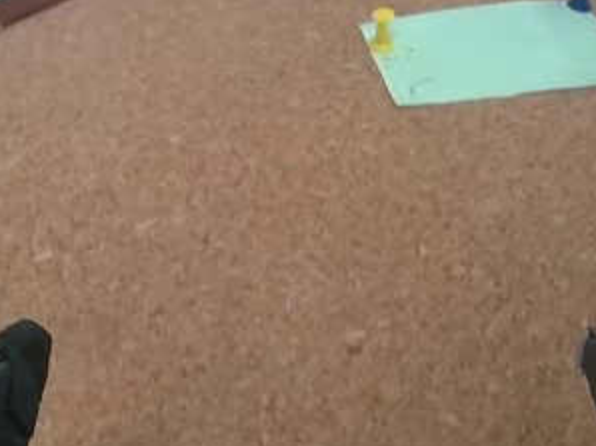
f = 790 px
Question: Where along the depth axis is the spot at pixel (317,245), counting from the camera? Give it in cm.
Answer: roughly 18.5 cm

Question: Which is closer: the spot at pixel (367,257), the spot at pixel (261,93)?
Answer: the spot at pixel (367,257)

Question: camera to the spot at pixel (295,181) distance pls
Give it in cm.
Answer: roughly 20.3 cm

